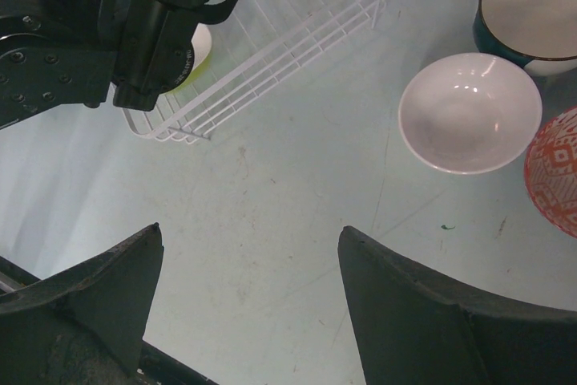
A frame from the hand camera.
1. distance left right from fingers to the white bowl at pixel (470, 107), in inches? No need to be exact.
Right 9 inches.
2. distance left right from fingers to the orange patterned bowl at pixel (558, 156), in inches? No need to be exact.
Right 11 inches.
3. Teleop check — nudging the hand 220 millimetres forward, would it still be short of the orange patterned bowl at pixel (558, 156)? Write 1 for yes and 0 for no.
0
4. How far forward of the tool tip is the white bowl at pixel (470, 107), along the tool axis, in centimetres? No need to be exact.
20 centimetres.
